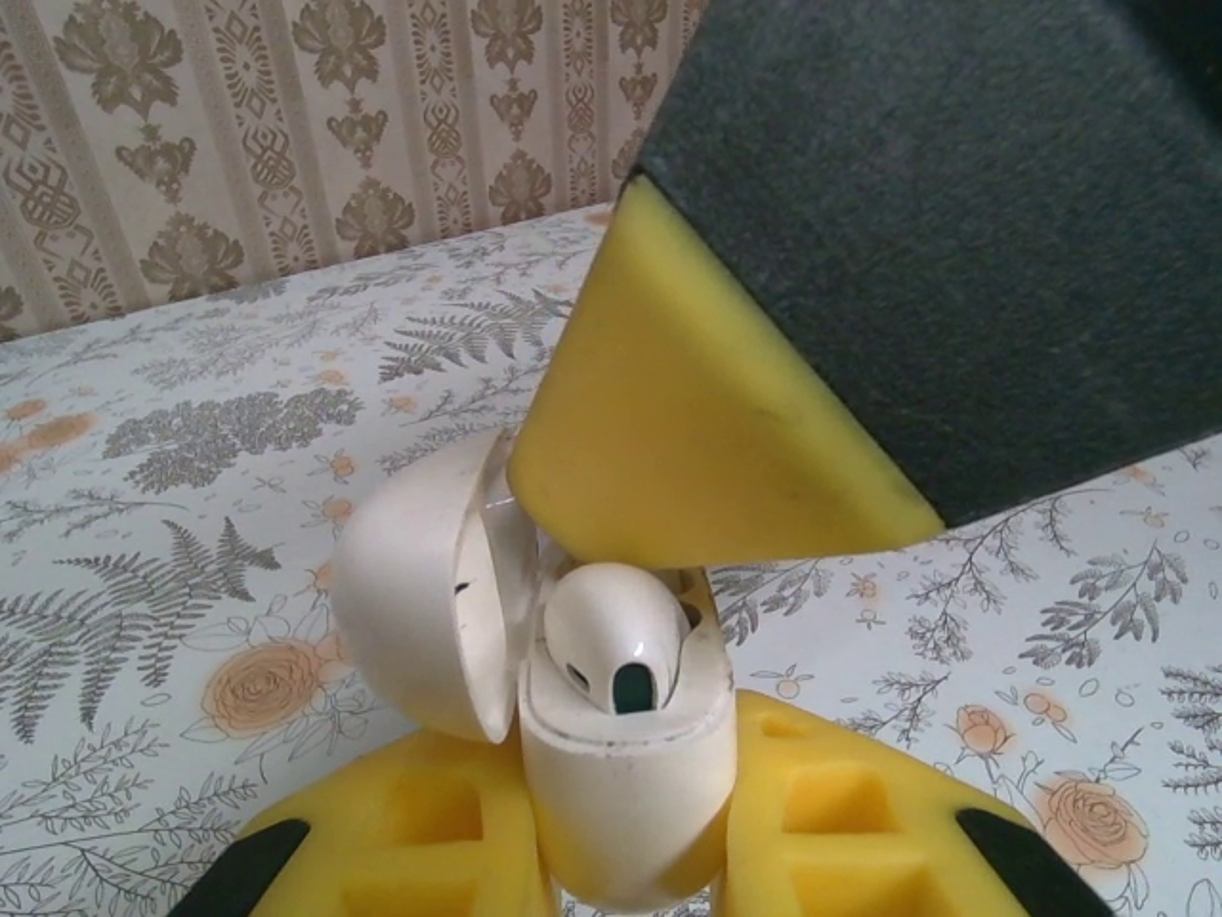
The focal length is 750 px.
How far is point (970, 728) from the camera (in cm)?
25.3
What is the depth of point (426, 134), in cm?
60.6
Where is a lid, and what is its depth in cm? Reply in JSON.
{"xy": [434, 564], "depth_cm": 6.6}
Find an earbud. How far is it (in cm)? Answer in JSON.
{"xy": [613, 619], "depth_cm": 6.7}
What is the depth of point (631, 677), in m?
0.066
